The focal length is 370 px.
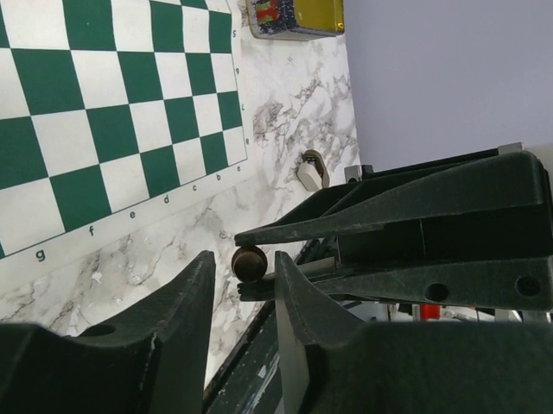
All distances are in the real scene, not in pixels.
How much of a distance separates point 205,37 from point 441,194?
28.0cm

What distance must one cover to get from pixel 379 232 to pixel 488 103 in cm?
63.0

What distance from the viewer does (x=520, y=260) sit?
0.486 ft

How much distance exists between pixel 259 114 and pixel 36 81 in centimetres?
26.0

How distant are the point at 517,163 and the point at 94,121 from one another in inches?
9.62

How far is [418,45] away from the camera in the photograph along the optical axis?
69.1 centimetres

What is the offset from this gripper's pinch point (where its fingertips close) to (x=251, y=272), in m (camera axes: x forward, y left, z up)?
(0.001, -0.003, -0.006)

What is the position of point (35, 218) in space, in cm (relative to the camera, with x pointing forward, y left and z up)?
(21.8, 14.5, -0.7)

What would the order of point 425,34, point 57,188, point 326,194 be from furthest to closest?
point 425,34 → point 57,188 → point 326,194

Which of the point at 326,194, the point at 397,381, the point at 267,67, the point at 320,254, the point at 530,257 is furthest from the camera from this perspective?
the point at 320,254

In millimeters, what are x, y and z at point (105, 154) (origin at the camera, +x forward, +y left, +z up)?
(259, 120, 37)

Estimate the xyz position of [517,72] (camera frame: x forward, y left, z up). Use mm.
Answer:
(649, -408, 229)

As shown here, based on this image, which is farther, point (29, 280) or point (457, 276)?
point (29, 280)

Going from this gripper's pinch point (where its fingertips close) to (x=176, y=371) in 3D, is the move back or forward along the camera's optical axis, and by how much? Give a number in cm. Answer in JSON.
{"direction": "back", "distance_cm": 7.5}

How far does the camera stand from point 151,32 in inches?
11.50

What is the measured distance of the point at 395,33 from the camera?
2.285 feet

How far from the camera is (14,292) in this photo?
20.9 cm

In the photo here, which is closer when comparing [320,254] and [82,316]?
[82,316]

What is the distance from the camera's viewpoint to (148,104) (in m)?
0.291

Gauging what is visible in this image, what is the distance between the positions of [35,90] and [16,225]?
0.080m

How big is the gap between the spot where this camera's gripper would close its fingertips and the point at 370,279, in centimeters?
5.4

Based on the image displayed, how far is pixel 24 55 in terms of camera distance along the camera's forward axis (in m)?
0.209

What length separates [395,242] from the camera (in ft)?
0.620

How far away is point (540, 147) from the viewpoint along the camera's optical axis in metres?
0.163

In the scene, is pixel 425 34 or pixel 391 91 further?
pixel 391 91

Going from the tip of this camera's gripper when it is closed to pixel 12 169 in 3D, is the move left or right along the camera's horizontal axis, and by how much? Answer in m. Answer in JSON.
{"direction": "left", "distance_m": 0.137}

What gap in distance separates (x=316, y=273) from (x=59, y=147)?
0.181 meters
